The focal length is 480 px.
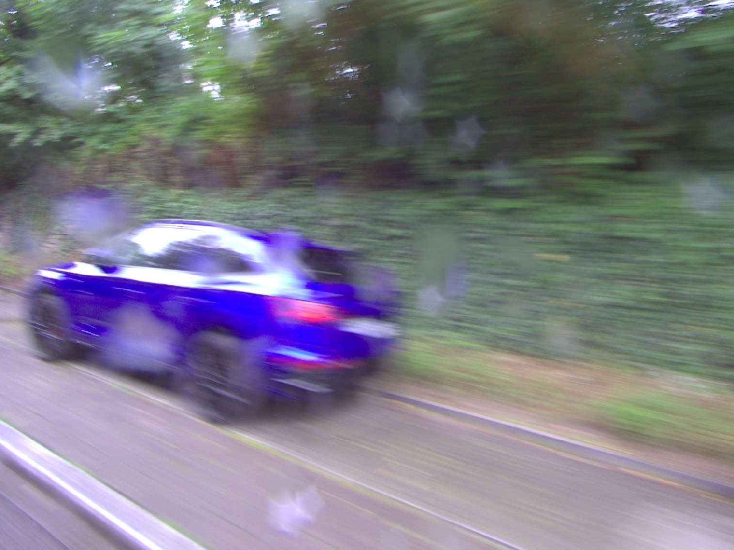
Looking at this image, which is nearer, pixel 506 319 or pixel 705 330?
pixel 705 330

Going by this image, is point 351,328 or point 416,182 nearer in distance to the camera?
point 351,328

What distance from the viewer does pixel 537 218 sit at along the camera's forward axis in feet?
19.3

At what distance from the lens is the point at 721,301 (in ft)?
15.3

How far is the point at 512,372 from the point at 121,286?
4.28m

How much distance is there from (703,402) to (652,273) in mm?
1368

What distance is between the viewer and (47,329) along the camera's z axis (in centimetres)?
547

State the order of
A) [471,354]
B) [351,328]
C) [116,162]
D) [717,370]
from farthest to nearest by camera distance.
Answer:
[116,162] > [471,354] > [717,370] > [351,328]

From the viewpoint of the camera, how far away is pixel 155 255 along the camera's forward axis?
4724 millimetres

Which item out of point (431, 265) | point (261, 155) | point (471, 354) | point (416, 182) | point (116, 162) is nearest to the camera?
point (471, 354)

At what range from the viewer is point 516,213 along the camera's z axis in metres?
6.09

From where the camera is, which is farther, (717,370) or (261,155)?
(261,155)

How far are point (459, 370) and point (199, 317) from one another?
2912 millimetres

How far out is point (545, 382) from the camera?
4.94 meters

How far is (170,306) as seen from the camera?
432 centimetres

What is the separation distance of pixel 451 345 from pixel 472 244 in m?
1.34

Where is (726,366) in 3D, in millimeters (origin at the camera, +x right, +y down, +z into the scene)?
(3753, 922, 4759)

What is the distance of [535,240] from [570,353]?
4.57 ft

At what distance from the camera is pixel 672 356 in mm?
4960

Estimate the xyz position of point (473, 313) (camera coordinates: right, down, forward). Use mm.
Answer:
(1418, 491, 6263)

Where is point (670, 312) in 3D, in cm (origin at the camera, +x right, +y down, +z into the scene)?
(332, 40, 504)

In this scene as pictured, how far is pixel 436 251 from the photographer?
658 cm

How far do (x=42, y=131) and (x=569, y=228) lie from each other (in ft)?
46.8
